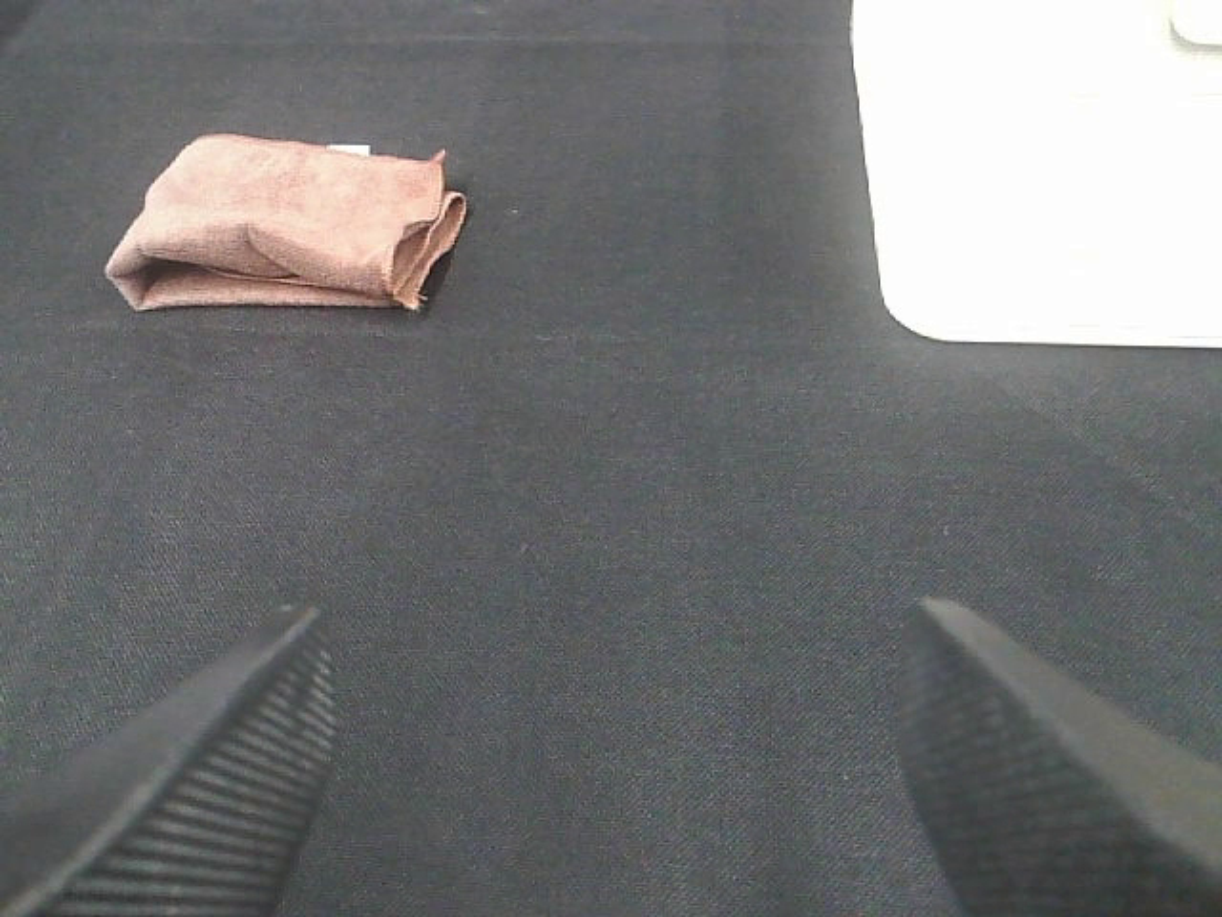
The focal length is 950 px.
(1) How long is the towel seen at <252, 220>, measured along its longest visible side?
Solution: About 16.7 cm
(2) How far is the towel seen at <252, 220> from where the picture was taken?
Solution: About 48.5 cm
